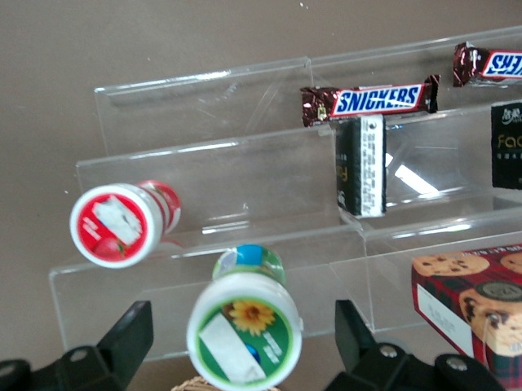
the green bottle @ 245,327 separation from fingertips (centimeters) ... 1.2
